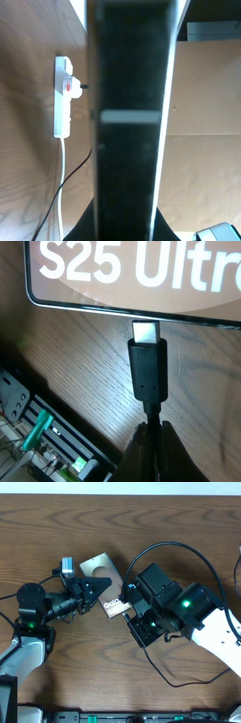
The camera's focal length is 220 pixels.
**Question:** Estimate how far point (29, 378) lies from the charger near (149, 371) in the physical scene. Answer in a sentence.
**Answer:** It comes to 32.3cm.

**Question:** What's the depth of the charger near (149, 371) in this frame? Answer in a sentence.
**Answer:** It's 7.9cm away.

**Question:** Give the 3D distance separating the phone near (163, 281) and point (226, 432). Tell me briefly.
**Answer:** Close to 25.7cm.

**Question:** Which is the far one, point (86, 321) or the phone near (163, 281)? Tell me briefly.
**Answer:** Point (86, 321), I'd say.

